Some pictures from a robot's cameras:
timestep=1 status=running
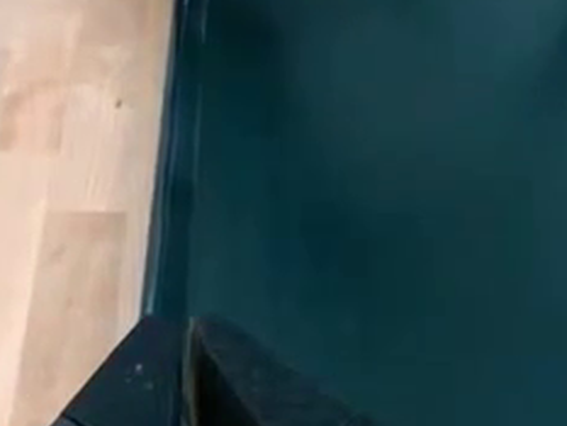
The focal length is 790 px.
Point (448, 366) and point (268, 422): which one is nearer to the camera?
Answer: Point (268, 422).
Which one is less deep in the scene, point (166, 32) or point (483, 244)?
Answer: Point (483, 244).
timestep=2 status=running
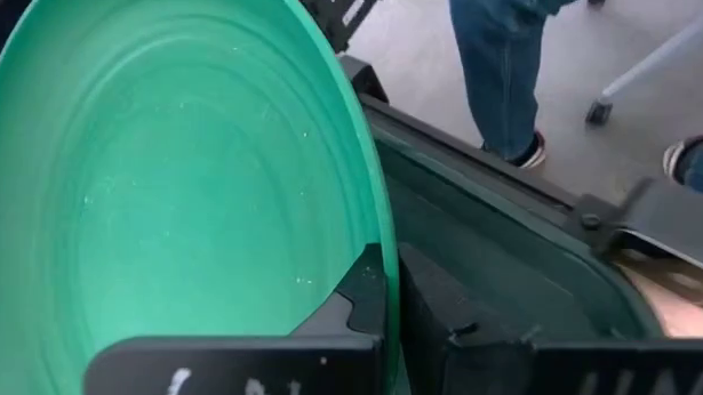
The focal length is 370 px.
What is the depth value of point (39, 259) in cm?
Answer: ~17.5 centimetres.
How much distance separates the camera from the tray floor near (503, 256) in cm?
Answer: ~19.5 centimetres.
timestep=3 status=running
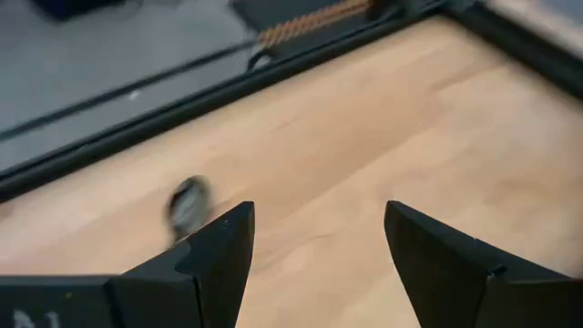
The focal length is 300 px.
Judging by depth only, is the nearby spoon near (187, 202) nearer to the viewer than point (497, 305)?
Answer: No.
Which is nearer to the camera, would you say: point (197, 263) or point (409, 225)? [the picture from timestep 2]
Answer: Point (197, 263).
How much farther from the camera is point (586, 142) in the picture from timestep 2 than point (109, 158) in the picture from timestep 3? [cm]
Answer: 49.2 centimetres.
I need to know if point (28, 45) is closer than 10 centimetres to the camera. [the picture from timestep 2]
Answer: No.
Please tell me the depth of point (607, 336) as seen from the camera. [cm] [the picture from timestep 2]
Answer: ~16.1 centimetres.
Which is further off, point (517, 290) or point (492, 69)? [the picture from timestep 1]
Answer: Point (492, 69).
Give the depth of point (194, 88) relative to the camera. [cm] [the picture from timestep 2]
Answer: ~14.7 centimetres.
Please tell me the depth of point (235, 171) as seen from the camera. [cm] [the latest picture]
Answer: ~30.9 centimetres.
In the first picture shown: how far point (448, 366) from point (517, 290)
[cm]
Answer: ~6.1 centimetres.
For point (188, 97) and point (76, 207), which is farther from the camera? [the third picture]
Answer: Point (188, 97).
